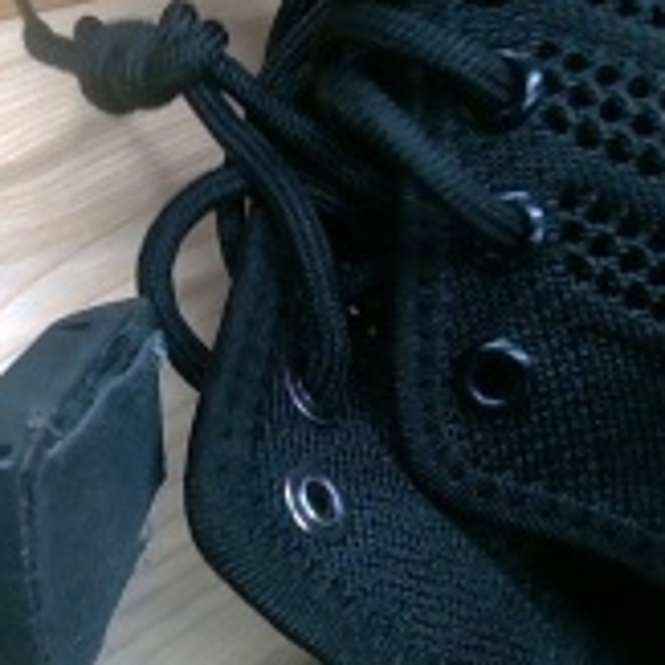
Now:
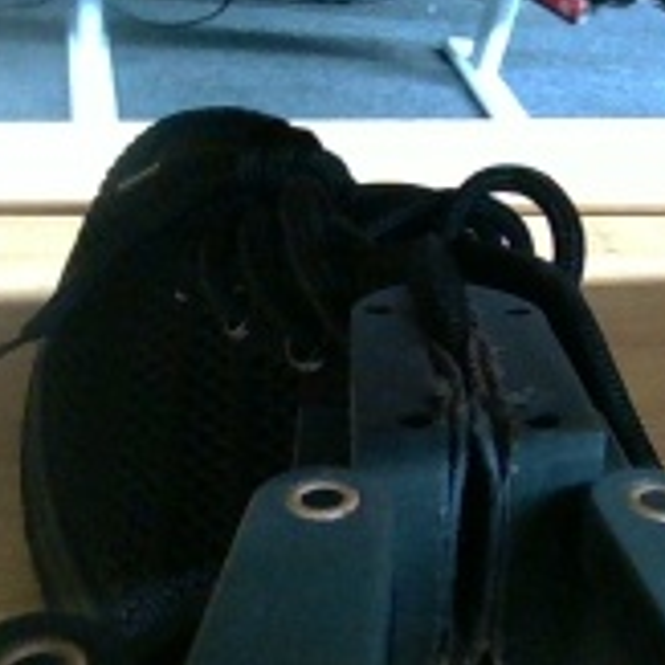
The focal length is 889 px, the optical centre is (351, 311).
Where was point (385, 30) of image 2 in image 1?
out of view
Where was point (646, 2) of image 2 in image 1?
out of view
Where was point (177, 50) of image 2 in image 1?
out of view
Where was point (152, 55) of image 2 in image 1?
out of view
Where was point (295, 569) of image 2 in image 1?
on the gripper
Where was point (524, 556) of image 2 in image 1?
on the gripper
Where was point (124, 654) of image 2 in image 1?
on the gripper
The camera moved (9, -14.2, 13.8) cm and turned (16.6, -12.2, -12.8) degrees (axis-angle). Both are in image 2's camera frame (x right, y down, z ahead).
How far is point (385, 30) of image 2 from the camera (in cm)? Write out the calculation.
In image 1: out of view, so can't triangulate
Depth by eye ≈ 183.1 cm
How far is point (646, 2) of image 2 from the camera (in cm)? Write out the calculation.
In image 1: out of view, so can't triangulate
Depth by eye ≈ 223.4 cm
